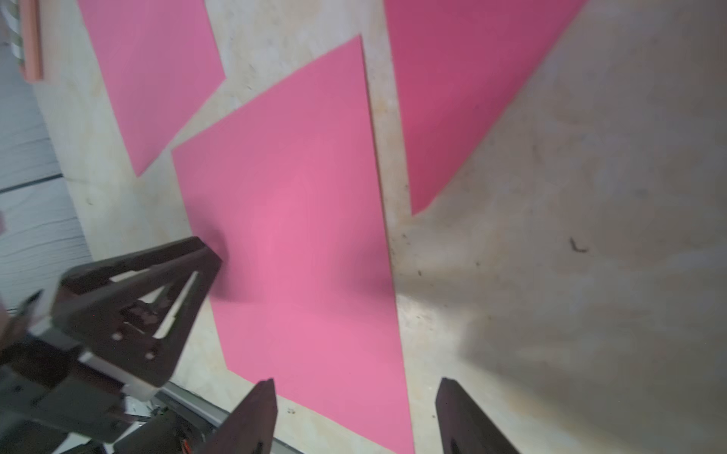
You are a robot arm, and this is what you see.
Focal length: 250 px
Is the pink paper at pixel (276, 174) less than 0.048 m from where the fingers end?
No
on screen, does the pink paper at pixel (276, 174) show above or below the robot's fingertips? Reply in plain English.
The pink paper at pixel (276, 174) appears above the robot's fingertips in the picture.
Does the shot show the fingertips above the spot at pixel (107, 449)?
Yes.
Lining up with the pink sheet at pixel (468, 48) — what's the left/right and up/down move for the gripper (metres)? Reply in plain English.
0.034 m to the right and 0.103 m up to line up with the pink sheet at pixel (468, 48).
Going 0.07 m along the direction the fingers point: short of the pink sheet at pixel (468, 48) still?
No
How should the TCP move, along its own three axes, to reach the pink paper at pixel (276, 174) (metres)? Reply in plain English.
Using the gripper's own axes, the move from the fingertips to the pink paper at pixel (276, 174) is 0.047 m to the left, 0.055 m up and 0.079 m forward.
